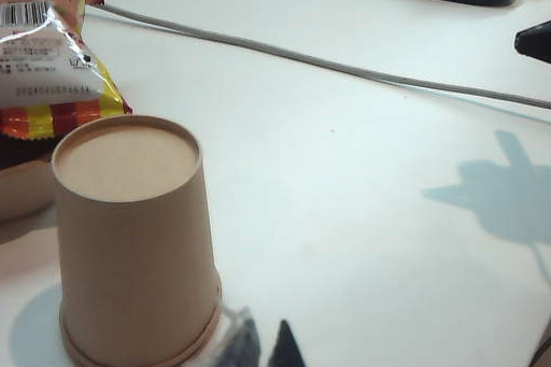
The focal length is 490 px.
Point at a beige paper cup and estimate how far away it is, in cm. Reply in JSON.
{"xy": [139, 310], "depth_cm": 19.5}
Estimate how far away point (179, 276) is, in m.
0.198
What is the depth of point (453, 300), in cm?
27.4
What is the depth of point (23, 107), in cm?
23.4
